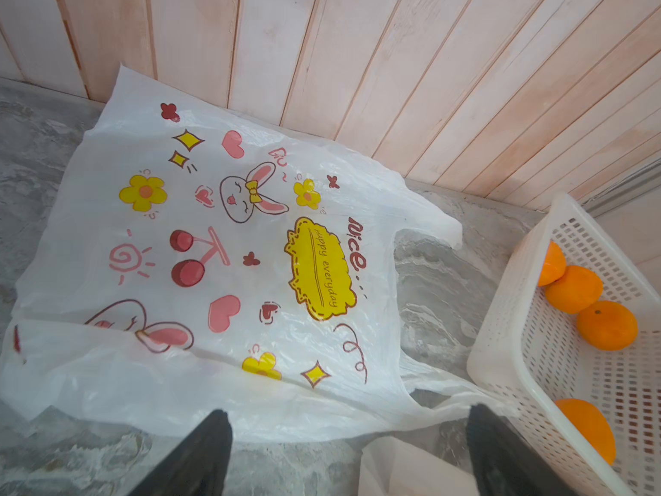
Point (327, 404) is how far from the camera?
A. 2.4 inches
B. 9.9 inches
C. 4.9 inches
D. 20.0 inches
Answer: B
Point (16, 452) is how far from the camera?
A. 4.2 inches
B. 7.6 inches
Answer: B
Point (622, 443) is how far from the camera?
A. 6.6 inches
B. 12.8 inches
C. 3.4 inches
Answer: B
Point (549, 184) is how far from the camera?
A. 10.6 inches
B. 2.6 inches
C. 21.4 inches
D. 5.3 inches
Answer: C
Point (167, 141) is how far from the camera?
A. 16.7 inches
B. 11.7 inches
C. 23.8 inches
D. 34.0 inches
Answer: B
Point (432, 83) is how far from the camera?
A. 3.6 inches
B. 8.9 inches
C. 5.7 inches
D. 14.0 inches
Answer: D
